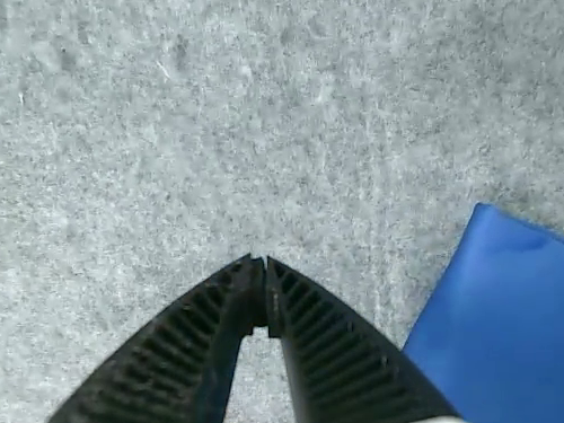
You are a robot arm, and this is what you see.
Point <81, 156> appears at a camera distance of 0.232 m.
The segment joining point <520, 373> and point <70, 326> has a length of 0.209 m.
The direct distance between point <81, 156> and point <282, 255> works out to 0.102 m.
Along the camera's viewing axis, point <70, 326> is 0.256 m out.
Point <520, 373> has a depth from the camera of 0.211 m.
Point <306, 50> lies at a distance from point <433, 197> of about 0.085 m.
